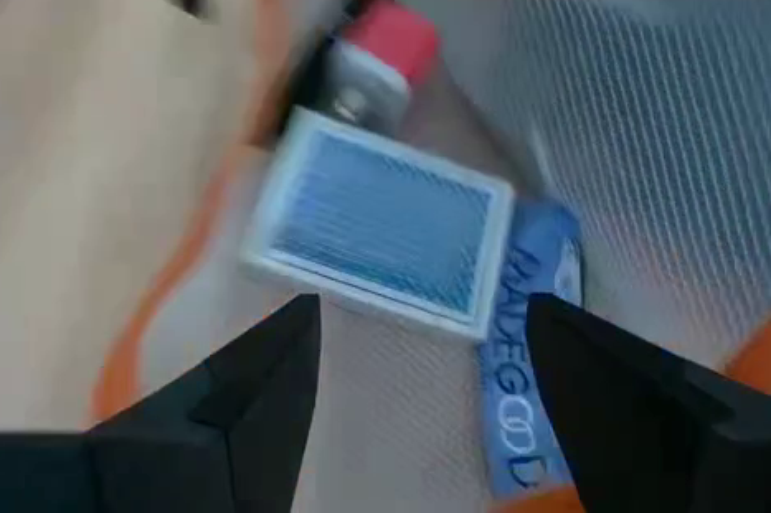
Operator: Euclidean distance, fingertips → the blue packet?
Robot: 5.1 in
